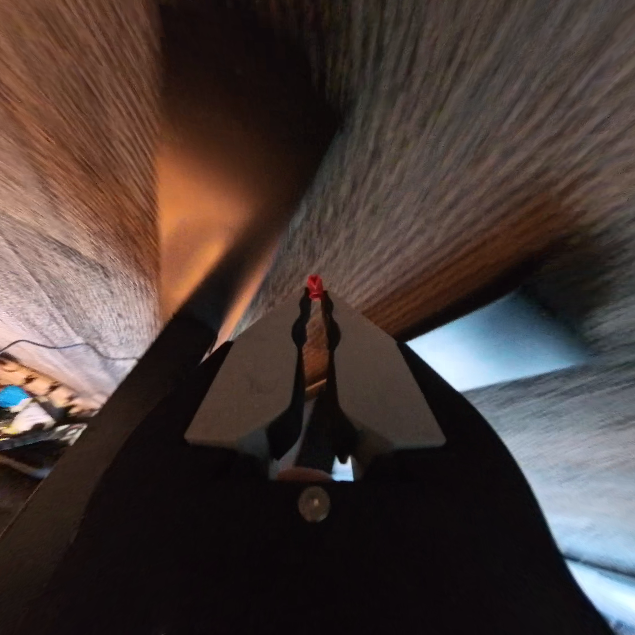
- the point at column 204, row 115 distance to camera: 4.9 in
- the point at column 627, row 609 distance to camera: 31.5 in
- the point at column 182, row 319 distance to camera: 11.5 in
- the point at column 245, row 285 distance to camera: 8.6 in
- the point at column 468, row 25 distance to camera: 3.4 in
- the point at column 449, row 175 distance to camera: 4.8 in
